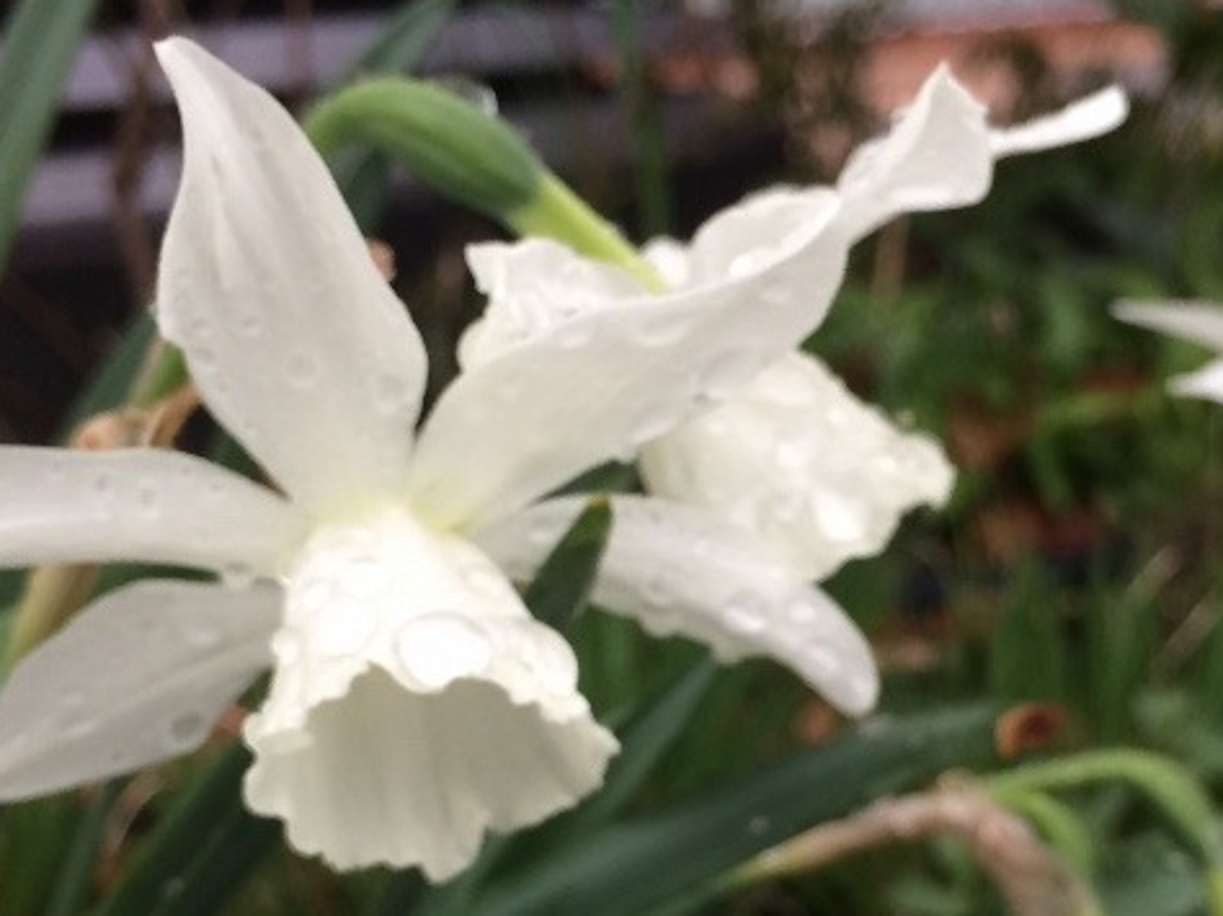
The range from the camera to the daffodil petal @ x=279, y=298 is 19.7 cm.
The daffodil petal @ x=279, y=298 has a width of 1.5 cm.
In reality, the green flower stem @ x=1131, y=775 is 0.3 cm wide.
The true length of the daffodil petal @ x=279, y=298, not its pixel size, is 3.3 cm.
